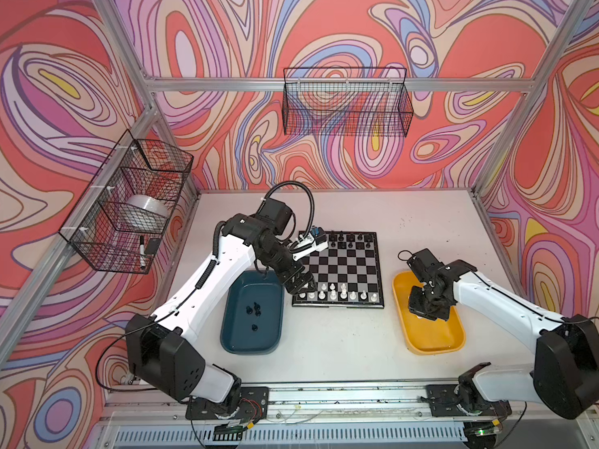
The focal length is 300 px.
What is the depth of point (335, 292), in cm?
90.1
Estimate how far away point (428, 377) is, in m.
0.80
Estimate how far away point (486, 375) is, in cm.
62.3
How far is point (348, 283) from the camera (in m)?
0.95
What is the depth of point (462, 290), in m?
0.59
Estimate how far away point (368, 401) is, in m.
0.77
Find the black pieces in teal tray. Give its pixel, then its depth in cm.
(257, 310), 89.2 cm
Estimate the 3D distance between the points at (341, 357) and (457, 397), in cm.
30.6
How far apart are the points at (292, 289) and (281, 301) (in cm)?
22.4
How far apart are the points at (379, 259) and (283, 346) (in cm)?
41.7
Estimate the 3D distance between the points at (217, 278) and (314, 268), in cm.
53.3
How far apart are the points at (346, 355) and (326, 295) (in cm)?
17.8
